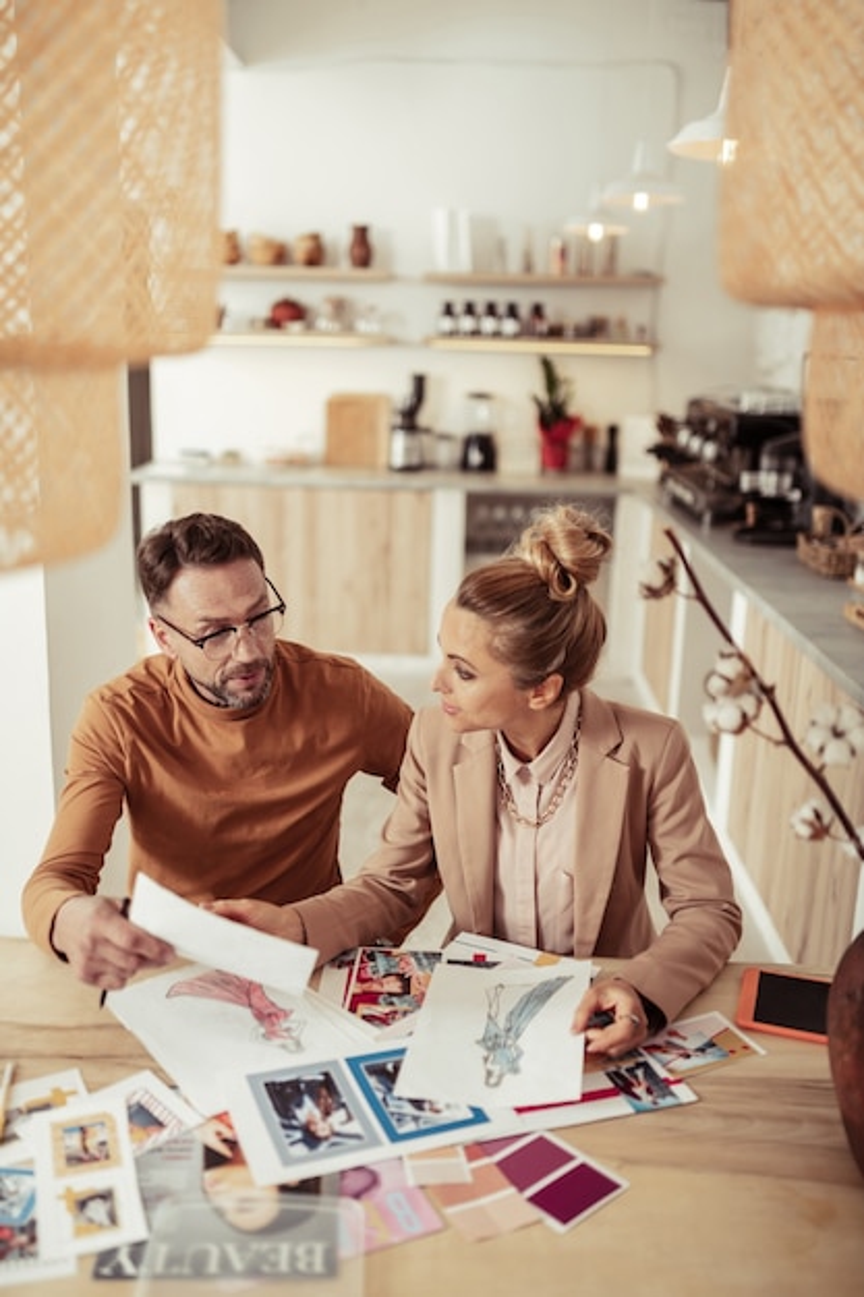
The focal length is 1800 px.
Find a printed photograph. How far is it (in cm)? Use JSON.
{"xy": [402, 1107], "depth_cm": 172.6}
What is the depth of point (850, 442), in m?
1.200
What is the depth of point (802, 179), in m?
1.139
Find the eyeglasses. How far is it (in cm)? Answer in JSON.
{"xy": [231, 632], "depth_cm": 227.3}
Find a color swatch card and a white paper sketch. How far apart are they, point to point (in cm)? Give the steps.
Color swatch card: pixel (554, 1177), depth: about 164.3 cm
White paper sketch: pixel (226, 1028), depth: about 184.5 cm
Gap in the image plane: about 33.5 cm
Depth gap = 184.5 - 164.3 = 20.2 cm
Straight-line distance = sqrt(gap in the image plane^2 + depth gap^2) = sqrt(33.5^2 + 20.2^2) = 39.1 cm
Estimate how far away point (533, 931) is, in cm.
220.1
